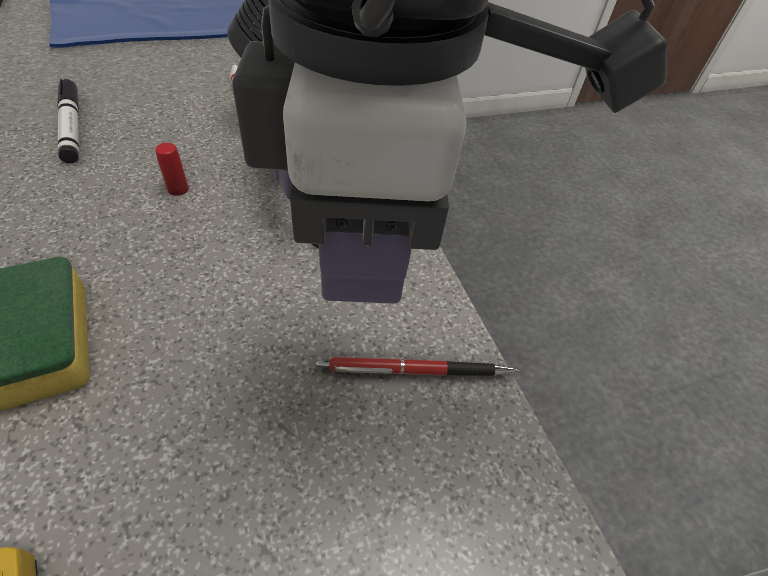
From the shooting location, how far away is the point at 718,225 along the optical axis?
1944 millimetres

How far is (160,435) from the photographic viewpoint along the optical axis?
0.29 m

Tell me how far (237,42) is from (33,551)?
0.41 meters

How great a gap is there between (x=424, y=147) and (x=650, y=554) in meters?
1.33

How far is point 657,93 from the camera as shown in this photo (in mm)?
2653

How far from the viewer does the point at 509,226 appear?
6.029ft

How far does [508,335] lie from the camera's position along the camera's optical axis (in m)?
1.50

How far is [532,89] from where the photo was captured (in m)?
2.36

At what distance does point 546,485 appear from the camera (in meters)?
0.29

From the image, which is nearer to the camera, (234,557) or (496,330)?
(234,557)

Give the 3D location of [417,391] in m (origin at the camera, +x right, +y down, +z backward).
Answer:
(0.023, 0.071, -0.324)

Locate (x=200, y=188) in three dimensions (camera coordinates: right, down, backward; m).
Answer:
(-0.172, -0.093, -0.444)

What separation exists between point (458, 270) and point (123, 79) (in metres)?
1.25

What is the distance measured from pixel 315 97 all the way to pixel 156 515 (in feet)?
0.80

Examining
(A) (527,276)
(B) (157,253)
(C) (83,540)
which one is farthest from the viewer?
(A) (527,276)

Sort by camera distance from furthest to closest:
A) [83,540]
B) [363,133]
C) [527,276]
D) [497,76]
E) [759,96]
1. [759,96]
2. [497,76]
3. [527,276]
4. [83,540]
5. [363,133]

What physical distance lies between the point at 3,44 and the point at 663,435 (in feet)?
5.27

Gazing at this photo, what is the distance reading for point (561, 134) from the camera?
2.31 meters

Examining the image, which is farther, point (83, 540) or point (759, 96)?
point (759, 96)

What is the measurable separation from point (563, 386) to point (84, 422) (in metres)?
1.32

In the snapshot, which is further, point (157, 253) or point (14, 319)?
point (157, 253)

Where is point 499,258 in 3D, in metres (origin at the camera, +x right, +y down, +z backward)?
(0.417, -0.107, -1.718)

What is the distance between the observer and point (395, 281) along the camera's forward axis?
0.22 meters
